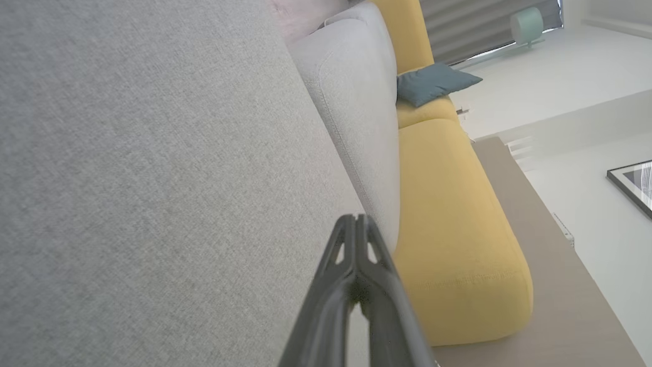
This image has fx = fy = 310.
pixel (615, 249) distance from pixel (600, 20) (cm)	275.1
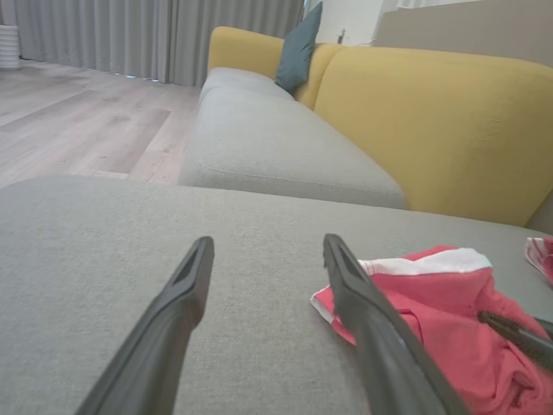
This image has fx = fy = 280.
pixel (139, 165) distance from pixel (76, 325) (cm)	121.9
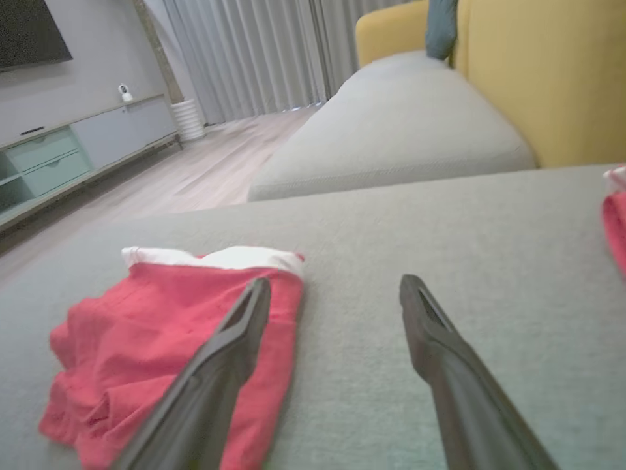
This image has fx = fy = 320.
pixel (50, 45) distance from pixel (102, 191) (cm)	104.7
